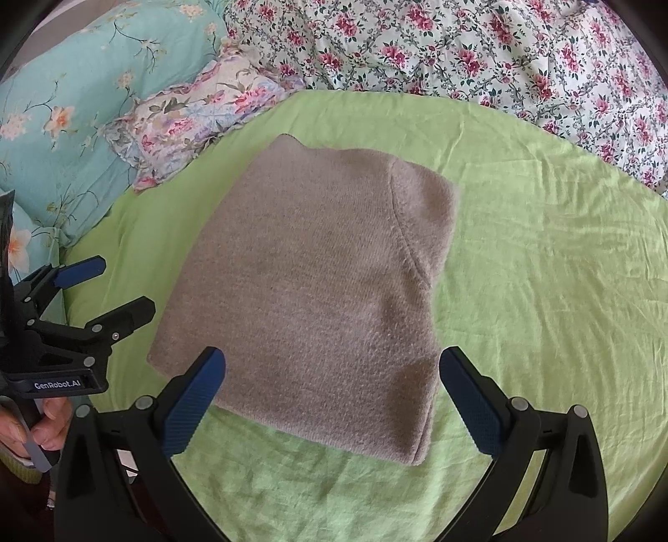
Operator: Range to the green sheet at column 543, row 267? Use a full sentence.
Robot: The green sheet at column 543, row 267 appears at a camera distance of 0.208 m.
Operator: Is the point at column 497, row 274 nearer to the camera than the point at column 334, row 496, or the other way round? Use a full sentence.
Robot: Between the point at column 497, row 274 and the point at column 334, row 496, the nearer to the camera turns out to be the point at column 334, row 496.
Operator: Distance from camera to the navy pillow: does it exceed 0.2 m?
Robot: I can't spot any navy pillow.
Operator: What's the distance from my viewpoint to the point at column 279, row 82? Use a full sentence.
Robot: The point at column 279, row 82 appears at a camera distance of 0.495 m.
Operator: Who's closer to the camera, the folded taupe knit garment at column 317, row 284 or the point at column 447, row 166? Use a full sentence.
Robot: Of the folded taupe knit garment at column 317, row 284 and the point at column 447, row 166, nearest the camera position is the folded taupe knit garment at column 317, row 284.
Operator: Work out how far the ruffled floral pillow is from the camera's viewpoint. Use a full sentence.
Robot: The ruffled floral pillow has a depth from the camera of 0.427 m.
